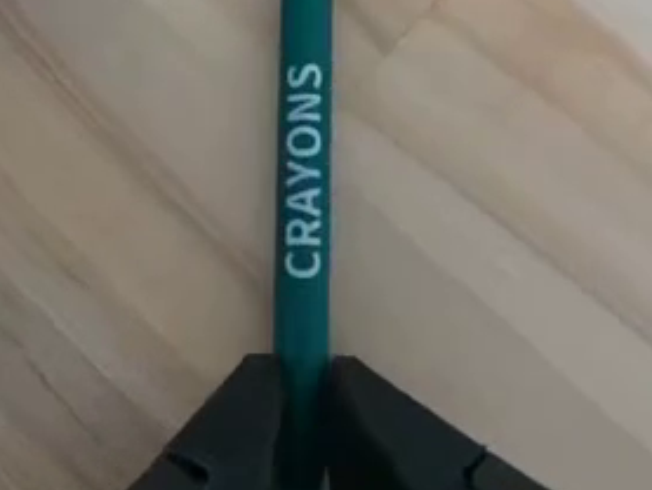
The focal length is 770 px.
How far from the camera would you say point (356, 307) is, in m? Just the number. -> 0.111
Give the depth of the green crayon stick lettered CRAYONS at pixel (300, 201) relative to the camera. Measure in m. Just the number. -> 0.107
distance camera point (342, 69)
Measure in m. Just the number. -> 0.117
